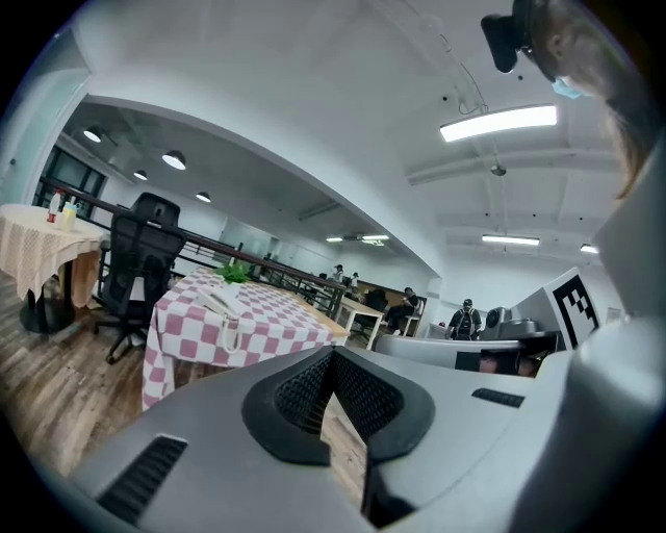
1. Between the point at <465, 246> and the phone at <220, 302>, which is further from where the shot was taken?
point at <465, 246>
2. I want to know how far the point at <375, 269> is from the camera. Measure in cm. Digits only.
573
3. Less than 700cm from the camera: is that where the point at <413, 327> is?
Yes
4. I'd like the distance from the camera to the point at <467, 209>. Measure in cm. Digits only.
279
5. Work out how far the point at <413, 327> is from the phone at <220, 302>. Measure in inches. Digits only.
198
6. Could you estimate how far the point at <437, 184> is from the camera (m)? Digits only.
2.57
